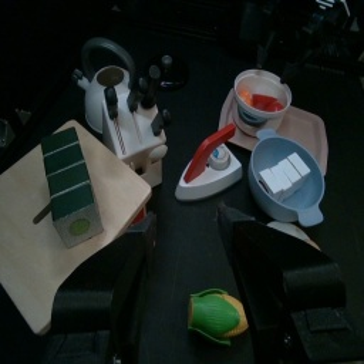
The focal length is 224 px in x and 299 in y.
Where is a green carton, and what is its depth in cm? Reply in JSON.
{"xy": [68, 182], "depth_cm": 26.1}
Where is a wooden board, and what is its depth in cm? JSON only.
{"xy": [50, 242], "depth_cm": 26.5}
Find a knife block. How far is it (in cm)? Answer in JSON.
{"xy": [135, 121], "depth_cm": 35.2}
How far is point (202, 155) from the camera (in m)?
0.38
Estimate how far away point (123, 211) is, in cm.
28.9
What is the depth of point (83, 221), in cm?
25.1
